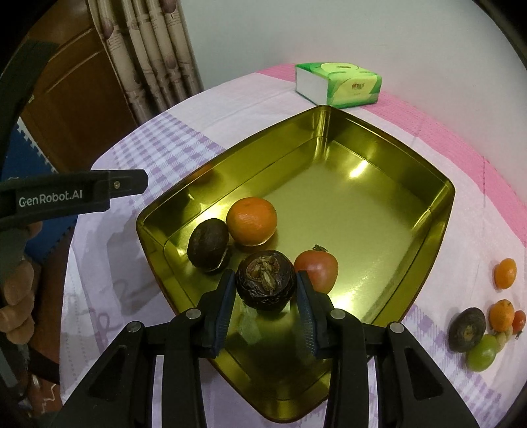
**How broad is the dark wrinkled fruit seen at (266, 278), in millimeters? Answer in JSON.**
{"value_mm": 33}

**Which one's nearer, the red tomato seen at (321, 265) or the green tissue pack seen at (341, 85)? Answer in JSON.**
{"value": "red tomato"}

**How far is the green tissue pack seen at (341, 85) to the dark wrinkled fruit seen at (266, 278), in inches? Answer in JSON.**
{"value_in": 12.0}

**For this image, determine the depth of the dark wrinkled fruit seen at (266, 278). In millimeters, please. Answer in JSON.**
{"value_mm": 105}

